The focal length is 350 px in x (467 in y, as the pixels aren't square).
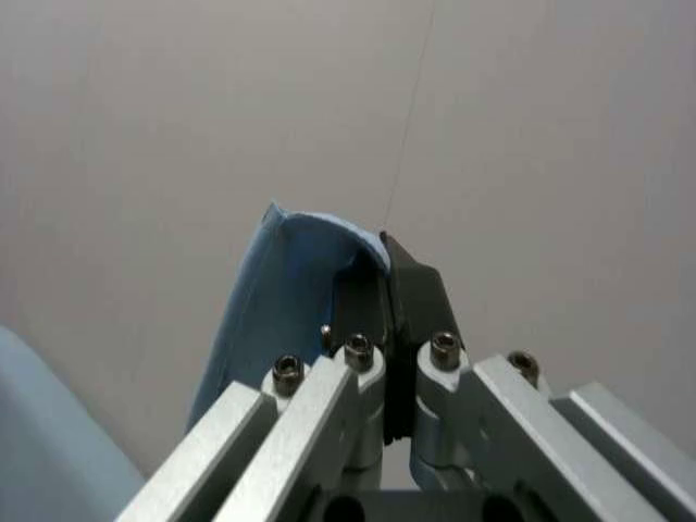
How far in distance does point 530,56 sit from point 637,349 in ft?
1.18

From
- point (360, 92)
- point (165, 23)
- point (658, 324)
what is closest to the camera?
point (658, 324)

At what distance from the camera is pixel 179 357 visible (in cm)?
82.3

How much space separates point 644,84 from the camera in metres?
0.48

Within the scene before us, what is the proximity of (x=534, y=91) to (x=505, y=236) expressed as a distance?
178 millimetres

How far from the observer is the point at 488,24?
597 mm

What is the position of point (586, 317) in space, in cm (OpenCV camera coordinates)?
(33.7, 5.6, 48.5)

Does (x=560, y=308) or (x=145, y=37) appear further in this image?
(x=145, y=37)

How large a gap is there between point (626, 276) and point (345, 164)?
46.6cm

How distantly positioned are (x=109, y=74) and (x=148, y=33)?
0.634ft

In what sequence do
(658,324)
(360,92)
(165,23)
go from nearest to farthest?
(658,324) < (360,92) < (165,23)

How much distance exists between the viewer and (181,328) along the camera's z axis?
83.2 cm

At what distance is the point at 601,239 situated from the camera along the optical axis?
487 mm

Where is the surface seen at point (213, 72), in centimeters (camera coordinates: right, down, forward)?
(-33.3, -36.5, 89.2)

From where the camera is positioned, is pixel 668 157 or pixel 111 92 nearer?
pixel 668 157

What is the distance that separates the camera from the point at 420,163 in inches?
24.46

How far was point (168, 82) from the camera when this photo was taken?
38.20 inches

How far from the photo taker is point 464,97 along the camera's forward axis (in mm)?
600

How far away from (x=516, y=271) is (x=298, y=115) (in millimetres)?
488

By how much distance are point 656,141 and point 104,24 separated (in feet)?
4.85

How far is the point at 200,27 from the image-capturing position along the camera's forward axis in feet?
3.07

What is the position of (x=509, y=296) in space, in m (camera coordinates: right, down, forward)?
(0.251, 0.037, 0.532)

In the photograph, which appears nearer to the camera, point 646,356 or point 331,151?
point 646,356
